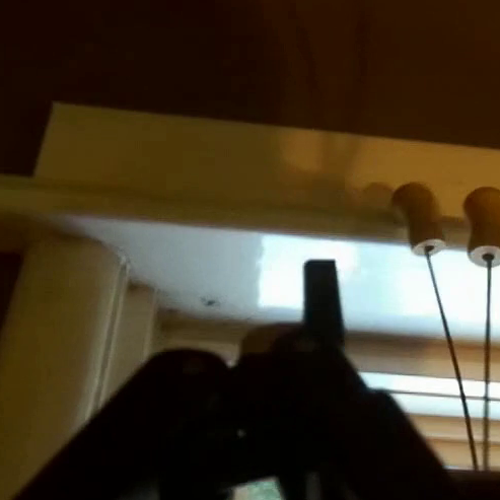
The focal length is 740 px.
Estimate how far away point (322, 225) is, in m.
0.321
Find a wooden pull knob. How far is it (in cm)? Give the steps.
Location: (487, 205)
Edges: (486, 187), (486, 262)
Size in pixels = 262 - 187 = 75 px
True size ≈ 3.4 cm
Distance = focal length * true size / size in pixels = 740 * 3.4 / 75 = 33.5 cm
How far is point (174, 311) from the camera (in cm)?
37.2
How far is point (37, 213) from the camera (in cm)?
30.6
